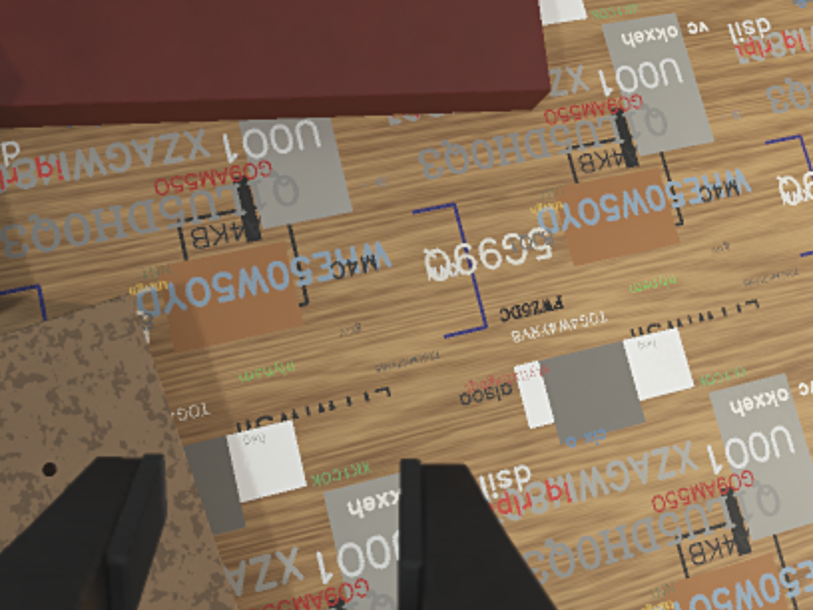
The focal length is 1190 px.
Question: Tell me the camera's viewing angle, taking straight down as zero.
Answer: Roughly 16°.

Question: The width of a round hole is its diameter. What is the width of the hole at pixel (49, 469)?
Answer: Roughly 0.4 centimetres.

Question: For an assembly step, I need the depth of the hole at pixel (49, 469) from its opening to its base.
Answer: Roughly 0.6 centimetres.

